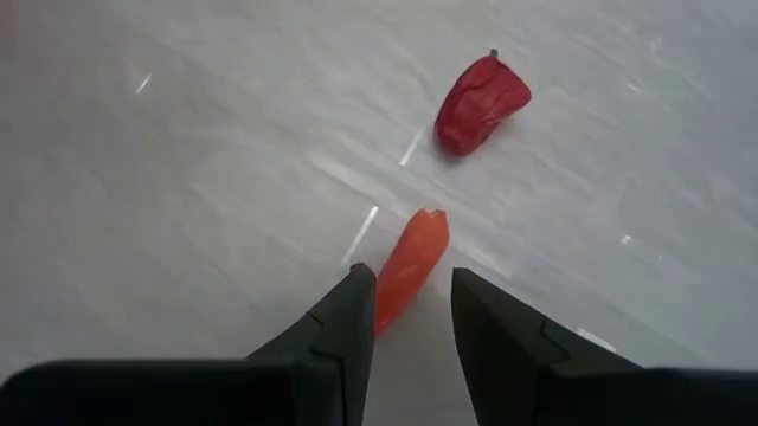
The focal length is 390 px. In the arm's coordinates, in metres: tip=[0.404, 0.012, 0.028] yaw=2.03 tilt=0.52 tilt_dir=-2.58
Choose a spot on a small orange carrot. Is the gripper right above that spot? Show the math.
Small orange carrot: pixel (415, 250)
Going straight down, the gripper lands at: (415, 280)
Gap right in the image: about 0.000 m
Gap up in the image: about 0.010 m
Image right, in the arm's axes = (cos(yaw), sin(yaw)) = (cos(2.03), sin(2.03)) = (-0.443, 0.896)
Image up, in the arm's axes = (-sin(yaw), cos(yaw)) = (-0.896, -0.443)
Move = gap right * image right + gap up * image up = 0.000 * (-0.443, 0.896) + 0.010 * (-0.896, -0.443) = (-0.009, -0.004) m
New position = tip + move = (0.404, 0.012) + (-0.009, -0.004) = (0.395, 0.008) m
Length of the move = sqrt((-0.009)^2 + (-0.004)^2) = 0.010 m
Lined up (within 0.02 m)? 0.010 < 0.02, so yes
